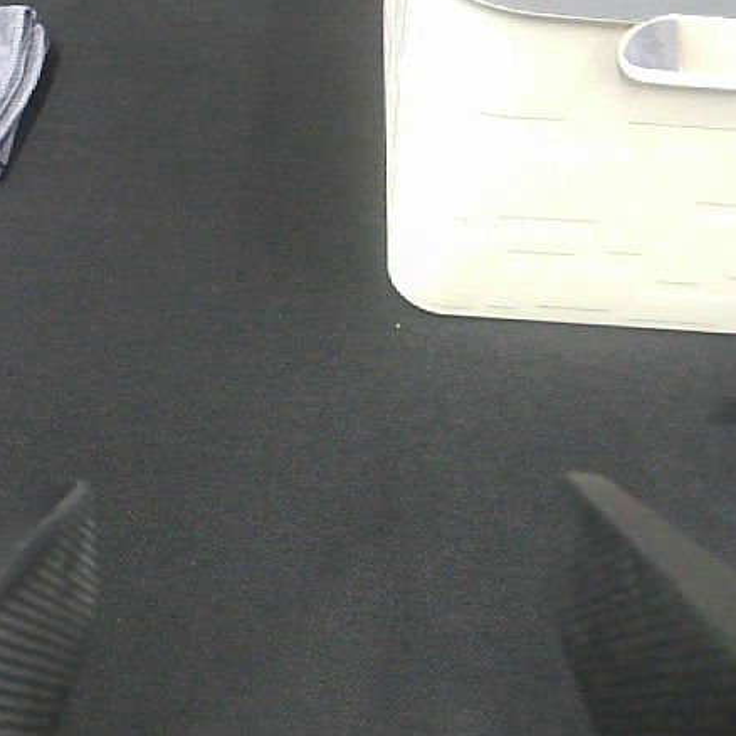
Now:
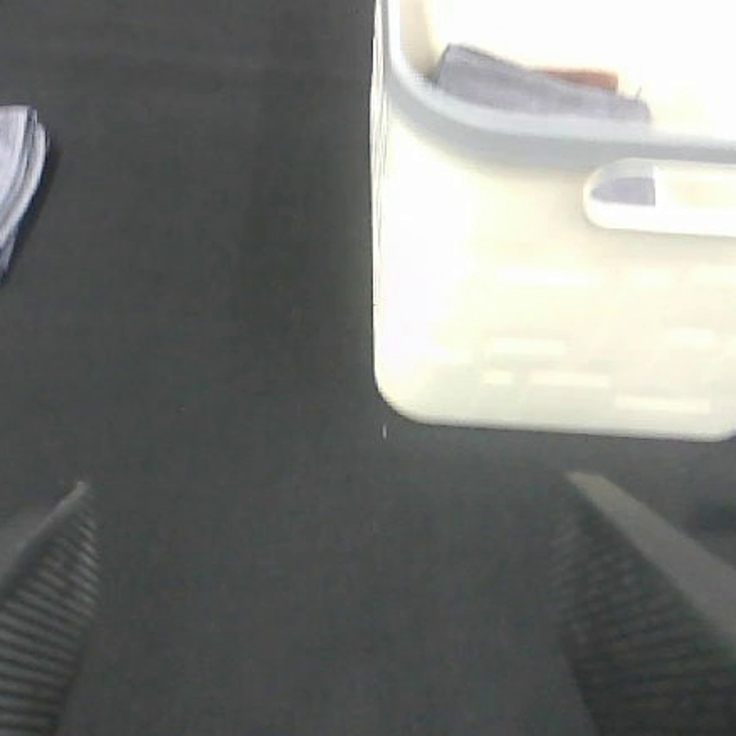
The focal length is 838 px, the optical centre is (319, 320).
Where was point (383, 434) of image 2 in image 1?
[397, 326]
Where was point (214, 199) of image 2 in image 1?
[220, 99]
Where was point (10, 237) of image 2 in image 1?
[10, 132]
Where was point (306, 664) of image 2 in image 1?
[319, 548]
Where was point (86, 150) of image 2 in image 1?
[87, 49]
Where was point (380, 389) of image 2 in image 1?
[393, 281]
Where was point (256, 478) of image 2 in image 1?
[266, 370]
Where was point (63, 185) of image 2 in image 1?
[63, 84]
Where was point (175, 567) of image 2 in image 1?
[184, 454]
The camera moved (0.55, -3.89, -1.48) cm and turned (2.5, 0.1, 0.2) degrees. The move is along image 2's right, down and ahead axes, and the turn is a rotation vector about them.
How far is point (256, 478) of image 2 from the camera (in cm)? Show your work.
Match in image 1: (266, 370)
Lens distortion: small
Corrected for the turn = (266, 370) rotated by (-2.5, -0.1, -0.2) degrees = (265, 407)
Parallax in y = 407 - 478 = -71 px
Pixels from centre = 407 - 320 = 87 px
Depth = (focal length * move down - pixels from centre * move ahead) / parallax = (838 * (-3.89) - 87 * (-1.48)) / (-71) = (-3259.82 - (-128.76)) / (-71) = -3131.06 / (-71) = 44.1 cm
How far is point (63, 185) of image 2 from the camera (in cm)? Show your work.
Match in image 1: (63, 84)
Lens distortion: small
Corrected for the turn = (63, 84) rotated by (-2.5, -0.1, -0.2) degrees = (64, 124)
Parallax in y = 124 - 185 = -61 px
Pixels from centre = 124 - 320 = -196 px
Depth = (focal length * move down - pixels from centre * move ahead) / parallax = (838 * (-3.89) - (-196) * (-1.48)) / (-61) = (-3259.82 - 290.08) / (-61) = -3549.9 / (-61) = 58.2 cm
